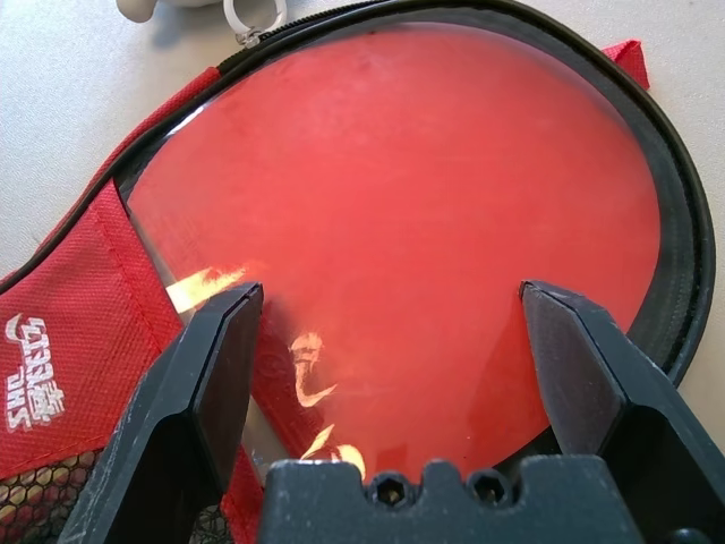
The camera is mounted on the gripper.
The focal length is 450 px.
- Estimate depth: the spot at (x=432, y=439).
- around 10.9 centimetres
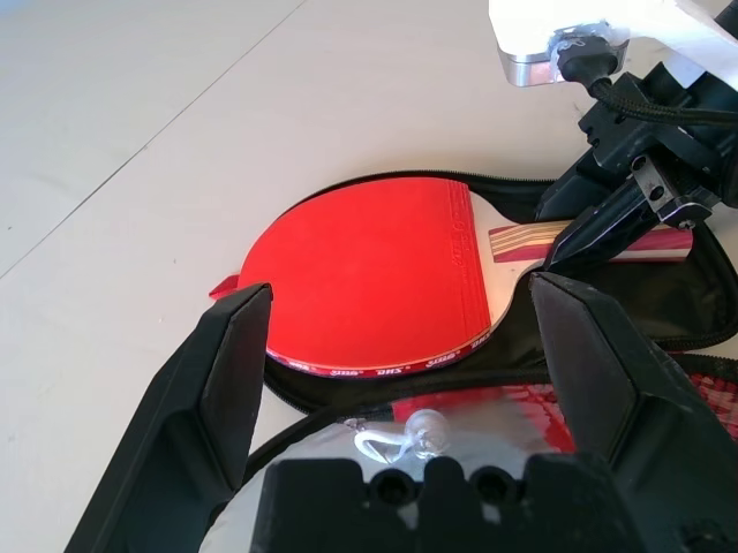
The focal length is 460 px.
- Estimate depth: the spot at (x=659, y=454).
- around 7.2 centimetres
